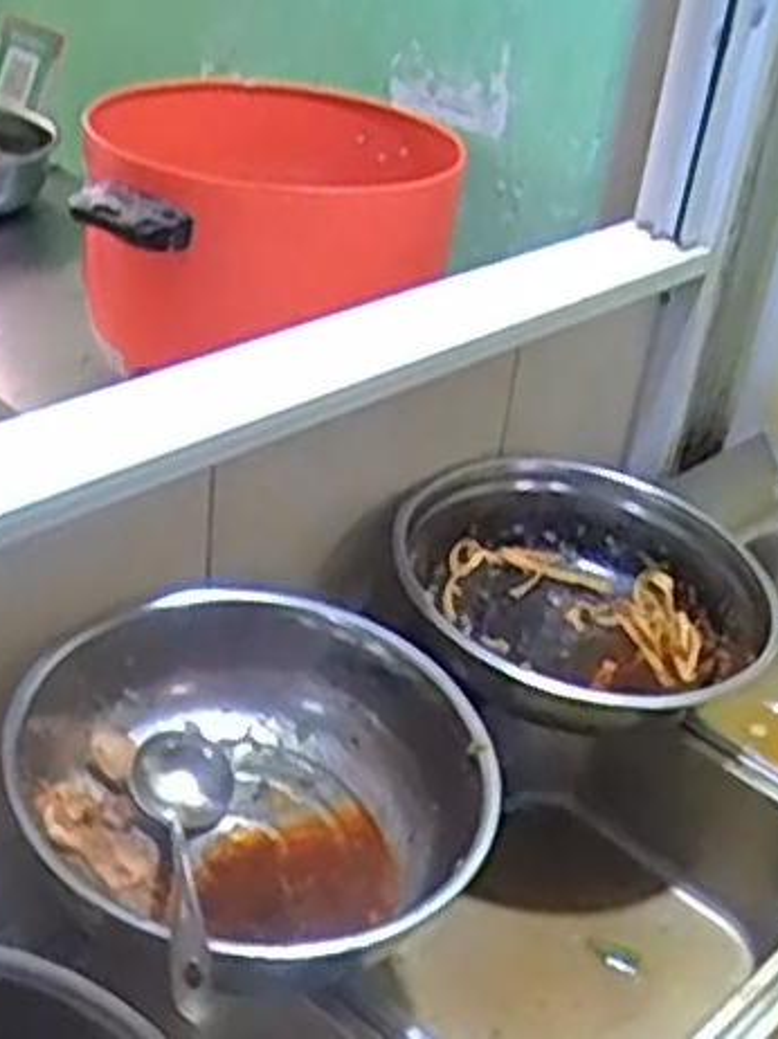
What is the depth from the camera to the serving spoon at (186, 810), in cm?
70.8
